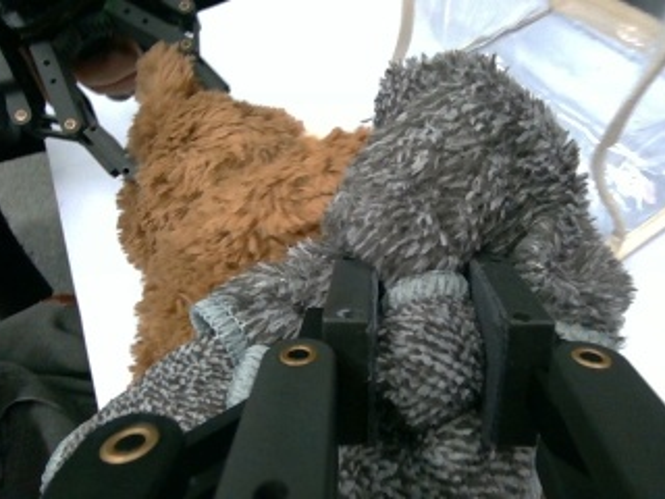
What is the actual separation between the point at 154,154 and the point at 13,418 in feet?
0.81

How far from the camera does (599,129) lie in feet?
1.09

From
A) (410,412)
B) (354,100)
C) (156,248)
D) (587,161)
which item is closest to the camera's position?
(410,412)

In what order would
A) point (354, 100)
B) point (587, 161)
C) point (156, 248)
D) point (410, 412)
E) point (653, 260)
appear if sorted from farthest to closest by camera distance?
point (354, 100), point (587, 161), point (653, 260), point (156, 248), point (410, 412)

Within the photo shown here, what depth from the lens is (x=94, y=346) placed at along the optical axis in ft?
1.01

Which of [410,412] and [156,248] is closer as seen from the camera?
[410,412]

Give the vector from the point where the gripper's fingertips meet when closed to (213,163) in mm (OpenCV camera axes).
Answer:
(-74, -49, 104)

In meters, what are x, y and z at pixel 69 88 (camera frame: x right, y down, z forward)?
(-0.130, -0.080, 0.236)

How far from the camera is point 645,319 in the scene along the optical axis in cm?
24.3

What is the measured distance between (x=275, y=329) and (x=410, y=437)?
0.04 meters

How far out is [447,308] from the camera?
86 millimetres

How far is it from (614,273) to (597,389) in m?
0.05

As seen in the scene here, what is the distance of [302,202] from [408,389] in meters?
0.13

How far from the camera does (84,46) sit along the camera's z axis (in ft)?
0.84

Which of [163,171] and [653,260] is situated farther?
[653,260]

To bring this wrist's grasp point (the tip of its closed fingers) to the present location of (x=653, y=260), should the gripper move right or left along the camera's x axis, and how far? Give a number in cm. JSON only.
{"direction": "right", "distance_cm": 18.1}

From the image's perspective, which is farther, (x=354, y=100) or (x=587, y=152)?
(x=354, y=100)

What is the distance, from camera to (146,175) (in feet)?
0.74

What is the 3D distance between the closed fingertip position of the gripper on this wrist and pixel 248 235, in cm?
10.3

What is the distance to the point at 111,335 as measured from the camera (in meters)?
0.31

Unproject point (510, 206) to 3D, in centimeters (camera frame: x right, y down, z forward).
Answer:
(3.9, -0.9, 9.6)

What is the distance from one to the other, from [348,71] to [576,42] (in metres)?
0.22

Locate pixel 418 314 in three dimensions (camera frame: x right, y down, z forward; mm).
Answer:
(17, 12, 85)

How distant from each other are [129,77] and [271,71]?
197 mm

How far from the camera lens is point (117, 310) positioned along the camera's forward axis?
0.32m

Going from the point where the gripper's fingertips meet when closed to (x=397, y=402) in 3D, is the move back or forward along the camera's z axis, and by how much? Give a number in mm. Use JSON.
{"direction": "back", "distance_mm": 31}

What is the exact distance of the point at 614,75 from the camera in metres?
0.37
